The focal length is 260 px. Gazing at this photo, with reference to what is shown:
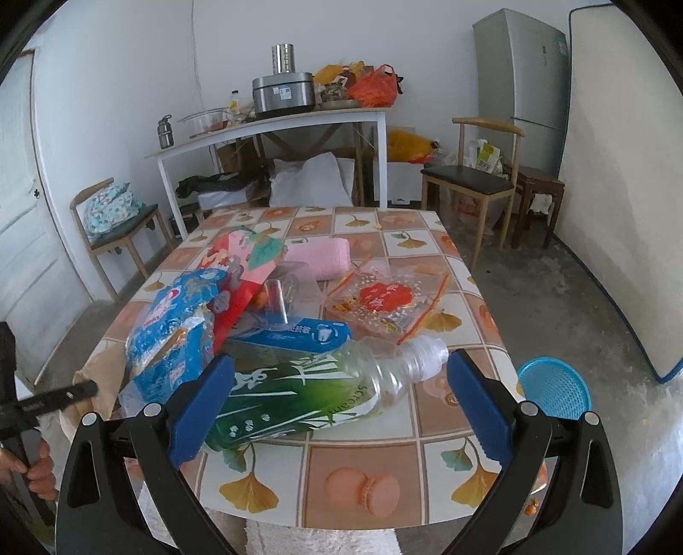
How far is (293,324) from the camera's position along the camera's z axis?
0.880 ft

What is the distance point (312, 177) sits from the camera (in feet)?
5.079

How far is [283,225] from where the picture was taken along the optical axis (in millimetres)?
597

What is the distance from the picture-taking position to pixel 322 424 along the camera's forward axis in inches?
7.45

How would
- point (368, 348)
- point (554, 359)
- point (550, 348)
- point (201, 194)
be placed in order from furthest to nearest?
point (201, 194)
point (550, 348)
point (554, 359)
point (368, 348)

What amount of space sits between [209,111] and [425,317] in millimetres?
1467

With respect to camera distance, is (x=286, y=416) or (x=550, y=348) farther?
(x=550, y=348)

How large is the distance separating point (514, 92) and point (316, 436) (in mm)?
2056

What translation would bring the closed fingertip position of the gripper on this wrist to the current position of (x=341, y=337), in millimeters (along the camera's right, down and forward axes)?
(2, 20, 135)

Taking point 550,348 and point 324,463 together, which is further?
point 550,348

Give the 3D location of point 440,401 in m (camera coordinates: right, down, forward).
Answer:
(0.098, 0.115, 0.222)

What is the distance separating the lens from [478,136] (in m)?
1.859

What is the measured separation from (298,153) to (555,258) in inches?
76.36

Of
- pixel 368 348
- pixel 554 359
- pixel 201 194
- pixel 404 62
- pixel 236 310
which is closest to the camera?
pixel 368 348

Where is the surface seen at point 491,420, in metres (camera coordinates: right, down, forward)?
(0.050, 0.045, 0.067)

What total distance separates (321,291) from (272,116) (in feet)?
3.148

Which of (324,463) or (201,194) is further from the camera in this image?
(201,194)

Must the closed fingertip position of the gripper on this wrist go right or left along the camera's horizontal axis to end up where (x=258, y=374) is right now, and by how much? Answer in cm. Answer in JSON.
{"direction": "left", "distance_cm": 6.6}

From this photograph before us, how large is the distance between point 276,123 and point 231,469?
3.670 ft

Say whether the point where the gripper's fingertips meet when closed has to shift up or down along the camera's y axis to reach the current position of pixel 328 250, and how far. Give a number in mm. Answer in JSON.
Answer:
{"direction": "up", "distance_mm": 87}

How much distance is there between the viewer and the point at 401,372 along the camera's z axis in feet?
0.651

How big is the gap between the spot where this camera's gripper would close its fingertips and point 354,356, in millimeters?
74

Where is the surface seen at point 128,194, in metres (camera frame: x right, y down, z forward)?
(-1.264, -0.528, 1.141)

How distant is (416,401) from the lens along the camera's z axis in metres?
0.227

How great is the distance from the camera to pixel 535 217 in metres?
1.576

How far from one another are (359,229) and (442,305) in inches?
10.57

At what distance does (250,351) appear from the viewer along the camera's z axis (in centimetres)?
26.9
